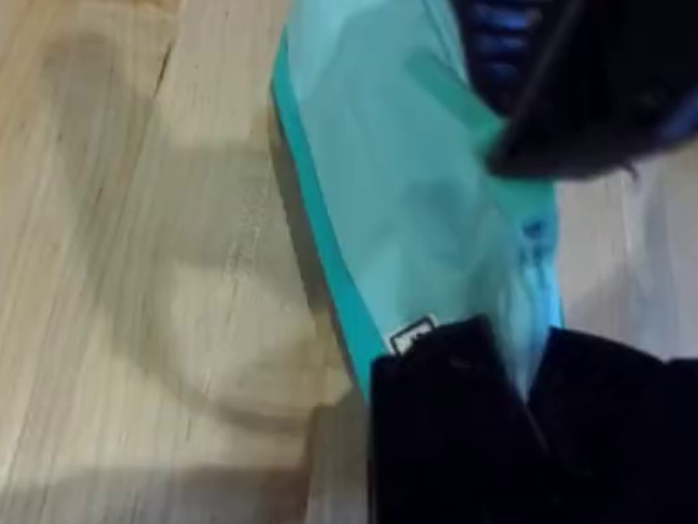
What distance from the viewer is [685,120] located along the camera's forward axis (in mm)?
94

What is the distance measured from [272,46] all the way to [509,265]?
0.613ft

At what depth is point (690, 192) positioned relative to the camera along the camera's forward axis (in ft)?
1.028

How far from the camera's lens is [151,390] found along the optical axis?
23.6 centimetres

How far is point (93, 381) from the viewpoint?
0.767 feet

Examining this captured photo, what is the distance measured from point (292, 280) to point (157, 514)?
0.336 ft

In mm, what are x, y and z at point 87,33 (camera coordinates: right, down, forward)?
(-122, -106, 296)

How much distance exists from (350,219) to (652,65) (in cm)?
13.0

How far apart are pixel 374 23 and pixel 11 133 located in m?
0.165

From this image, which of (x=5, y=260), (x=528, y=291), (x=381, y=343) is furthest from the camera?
(x=5, y=260)

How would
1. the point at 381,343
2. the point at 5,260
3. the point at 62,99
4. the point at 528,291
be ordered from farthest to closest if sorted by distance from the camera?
the point at 62,99 > the point at 5,260 > the point at 381,343 > the point at 528,291

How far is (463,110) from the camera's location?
19.4 centimetres

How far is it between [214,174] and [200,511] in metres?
0.139

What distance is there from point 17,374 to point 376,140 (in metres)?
0.157

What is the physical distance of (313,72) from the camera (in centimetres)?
22.8

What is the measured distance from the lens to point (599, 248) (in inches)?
11.48

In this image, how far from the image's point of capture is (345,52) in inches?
8.54

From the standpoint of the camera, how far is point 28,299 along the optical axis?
243mm

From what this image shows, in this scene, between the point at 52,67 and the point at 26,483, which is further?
the point at 52,67

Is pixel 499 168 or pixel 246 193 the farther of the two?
pixel 246 193

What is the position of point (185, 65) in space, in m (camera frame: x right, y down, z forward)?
(-0.077, -0.092, 0.297)

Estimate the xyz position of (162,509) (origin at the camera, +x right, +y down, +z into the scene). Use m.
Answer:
(-0.066, 0.088, 0.220)

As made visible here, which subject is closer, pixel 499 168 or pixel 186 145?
pixel 499 168
